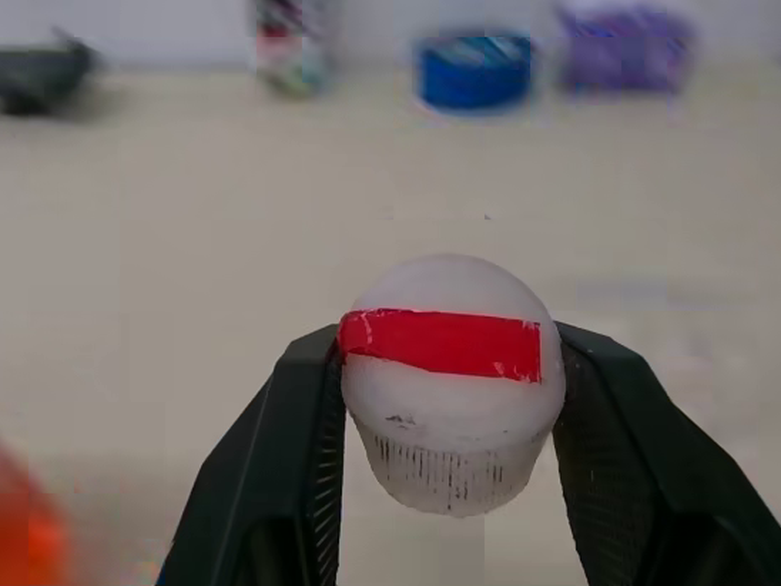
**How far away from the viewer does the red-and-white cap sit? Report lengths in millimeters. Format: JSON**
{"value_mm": 74}

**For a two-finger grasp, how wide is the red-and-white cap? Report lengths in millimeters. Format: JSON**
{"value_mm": 31}

